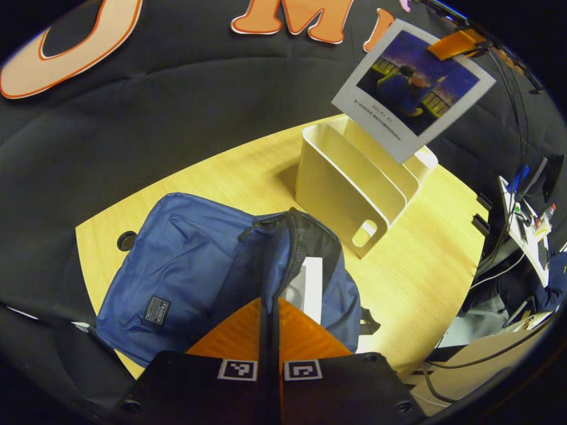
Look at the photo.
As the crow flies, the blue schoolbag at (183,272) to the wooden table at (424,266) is 49.7 centimeters.
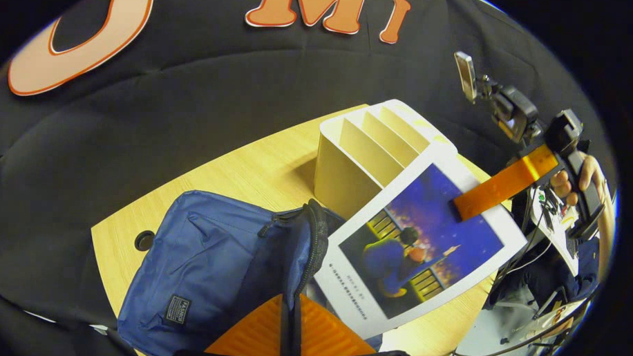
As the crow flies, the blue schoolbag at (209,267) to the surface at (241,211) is 11.4 centimeters.
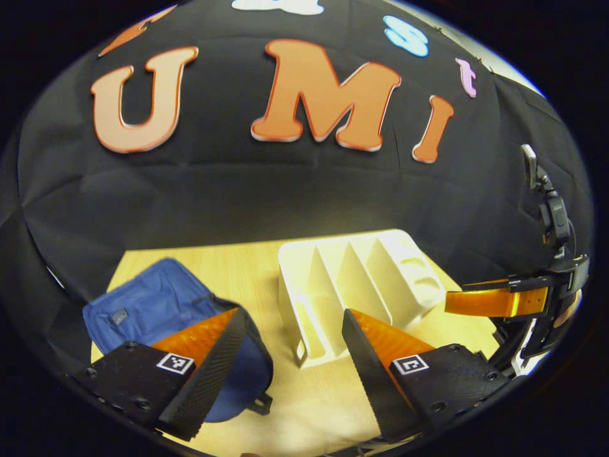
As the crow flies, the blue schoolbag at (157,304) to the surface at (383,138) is 72.8 centimeters.
